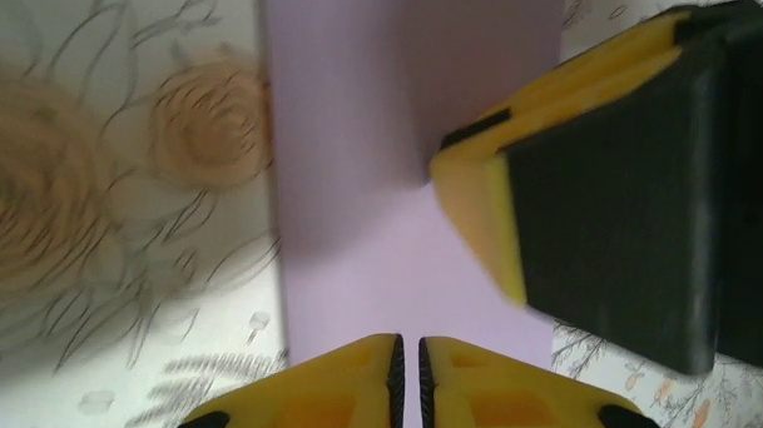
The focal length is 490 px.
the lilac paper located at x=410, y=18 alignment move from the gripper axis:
Left by 0.001 m, then up by 0.055 m.
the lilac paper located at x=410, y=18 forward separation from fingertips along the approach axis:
0.059 m.
